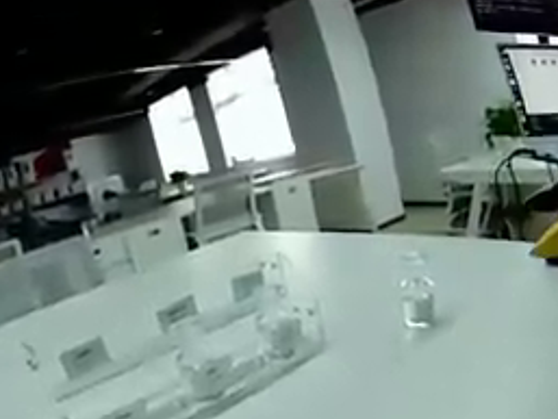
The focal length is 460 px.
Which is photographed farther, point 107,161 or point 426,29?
point 107,161

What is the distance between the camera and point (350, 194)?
15.202ft

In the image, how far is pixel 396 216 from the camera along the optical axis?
4.933m

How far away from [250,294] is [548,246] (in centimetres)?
35.4

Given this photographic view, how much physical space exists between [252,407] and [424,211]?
16.219ft

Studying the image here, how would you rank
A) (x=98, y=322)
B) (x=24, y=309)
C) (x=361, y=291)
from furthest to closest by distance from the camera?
(x=24, y=309), (x=98, y=322), (x=361, y=291)

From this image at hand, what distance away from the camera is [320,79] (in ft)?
15.217

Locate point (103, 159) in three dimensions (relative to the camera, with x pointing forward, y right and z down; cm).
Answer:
(543.1, -213.5, -68.2)

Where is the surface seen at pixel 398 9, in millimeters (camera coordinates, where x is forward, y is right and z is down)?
(5154, 1541, -2478)

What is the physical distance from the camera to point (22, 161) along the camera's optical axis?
496.4 cm

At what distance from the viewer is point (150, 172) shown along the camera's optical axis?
570.4 centimetres

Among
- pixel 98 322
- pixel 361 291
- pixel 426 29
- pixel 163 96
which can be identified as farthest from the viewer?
pixel 163 96

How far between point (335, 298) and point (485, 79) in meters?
4.799

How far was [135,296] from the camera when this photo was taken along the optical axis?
1.041 m

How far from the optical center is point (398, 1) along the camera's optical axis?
5.104 m

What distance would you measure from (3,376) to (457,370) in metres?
0.726

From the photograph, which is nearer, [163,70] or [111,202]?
[111,202]

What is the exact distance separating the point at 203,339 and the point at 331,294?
338 millimetres

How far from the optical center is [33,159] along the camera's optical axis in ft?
16.649

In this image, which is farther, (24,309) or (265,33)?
(265,33)

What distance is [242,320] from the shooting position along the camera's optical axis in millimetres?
544

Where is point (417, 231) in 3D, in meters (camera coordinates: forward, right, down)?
(4.218, 1.313, 0.151)

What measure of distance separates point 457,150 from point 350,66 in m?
1.558
